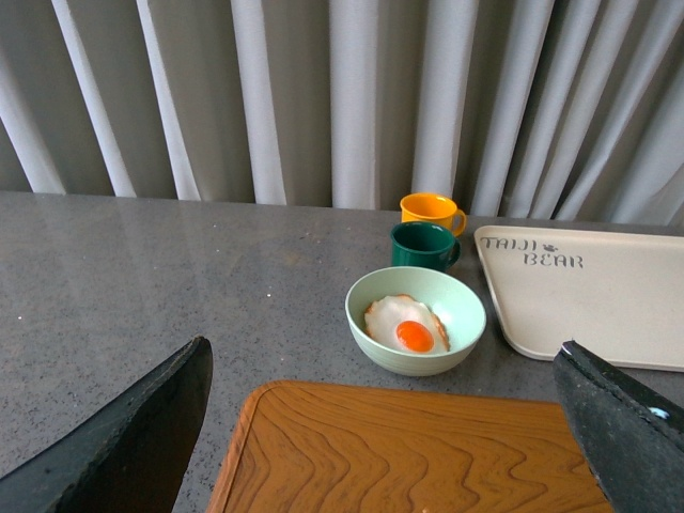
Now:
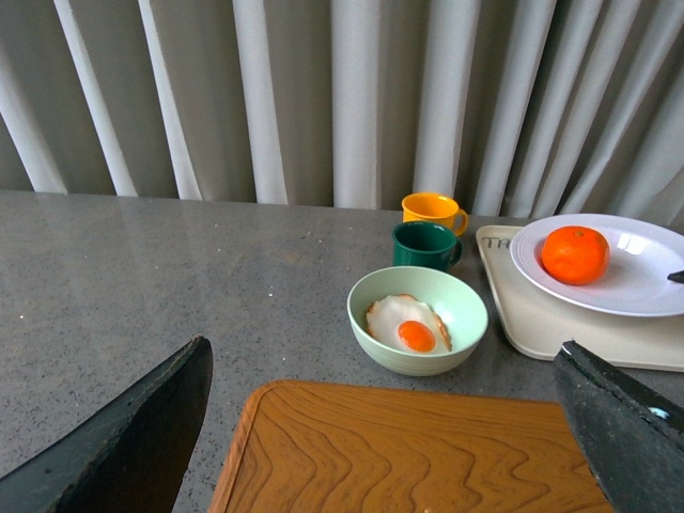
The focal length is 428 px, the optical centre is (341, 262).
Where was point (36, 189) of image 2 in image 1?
[35, 190]
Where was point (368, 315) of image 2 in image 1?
[366, 316]
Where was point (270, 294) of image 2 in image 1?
[269, 294]
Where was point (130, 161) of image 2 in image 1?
[129, 162]
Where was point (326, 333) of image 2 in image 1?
[324, 334]
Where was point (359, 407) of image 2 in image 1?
[357, 408]
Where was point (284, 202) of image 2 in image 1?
[283, 203]
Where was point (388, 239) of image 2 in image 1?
[386, 240]
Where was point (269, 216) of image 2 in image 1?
[268, 216]
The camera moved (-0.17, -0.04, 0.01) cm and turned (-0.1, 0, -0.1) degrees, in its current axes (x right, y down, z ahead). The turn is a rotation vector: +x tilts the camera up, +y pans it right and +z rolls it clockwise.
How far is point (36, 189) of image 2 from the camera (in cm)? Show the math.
Match in image 1: (35, 190)
Lens distortion: small
With the camera's turn undone = (35, 190) rotated by (0.1, 0, 0.1) degrees = (35, 189)
Shift in x = 35 - 36 = -1 px, too small to triangulate
Estimated depth ~ 74.3 cm
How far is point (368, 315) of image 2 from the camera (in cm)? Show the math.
Match in image 1: (366, 316)
Lens distortion: small
With the camera's turn undone = (366, 316) rotated by (0.1, 0, 0.1) degrees = (366, 315)
Shift in x = 366 - 368 = -2 px, too small to triangulate
Estimated depth ~ 42.3 cm
